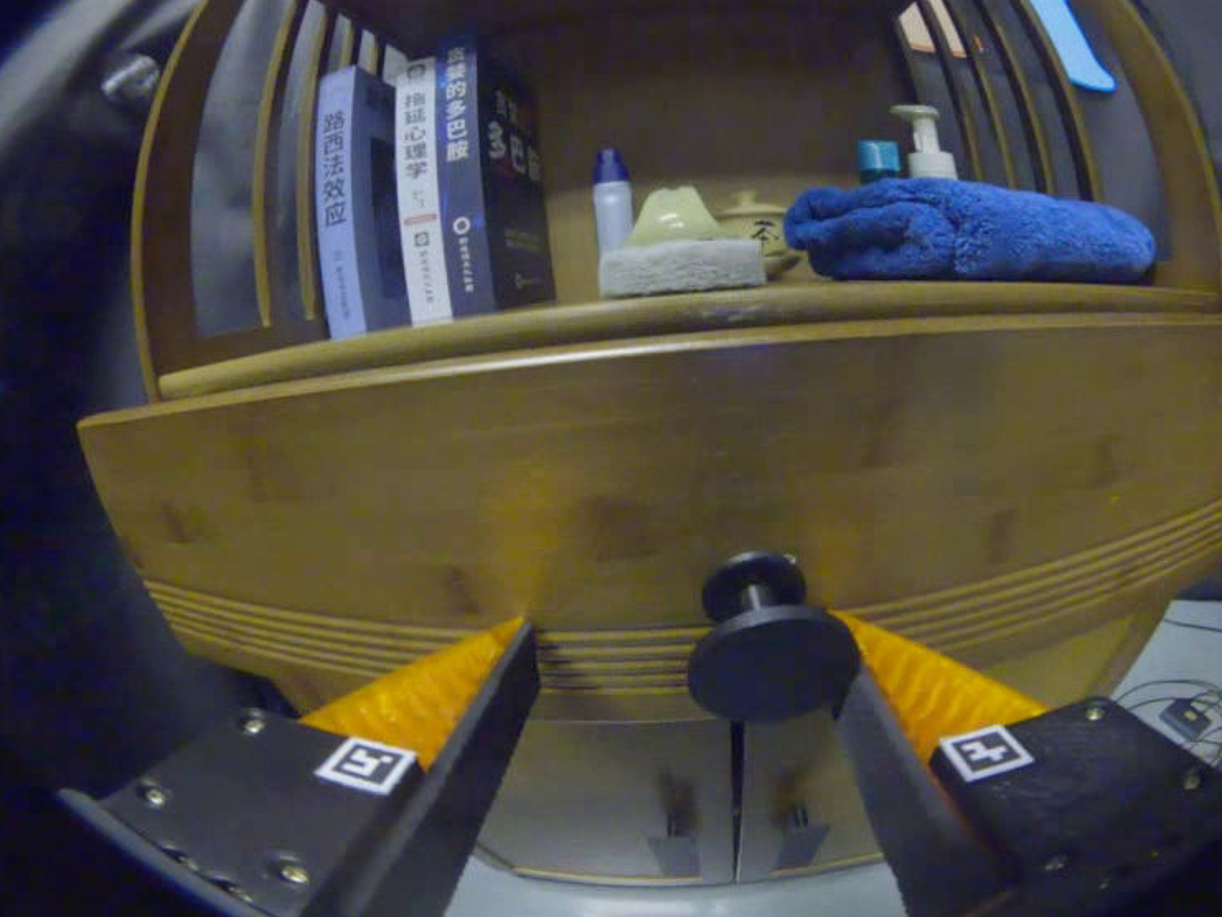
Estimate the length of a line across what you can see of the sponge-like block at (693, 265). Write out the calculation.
Actual span ≈ 6.8 cm
Edge pixels: (598, 272), (763, 260)
Span in the image = sqrt((763 - 598)^2 + (272 - 260)^2) = 165 px
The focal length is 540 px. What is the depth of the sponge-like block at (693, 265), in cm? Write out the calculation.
Distance from the camera = focal length * actual span / span in the image = 540 * 6.8 / 165 = 22.3 cm
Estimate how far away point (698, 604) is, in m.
0.147
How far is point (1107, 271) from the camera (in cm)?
18.6
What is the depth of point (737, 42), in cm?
42.5
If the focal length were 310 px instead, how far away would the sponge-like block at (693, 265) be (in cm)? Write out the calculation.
Distance from the camera = focal length * actual span / span in the image = 310 * 6.8 / 165 = 12.8 cm
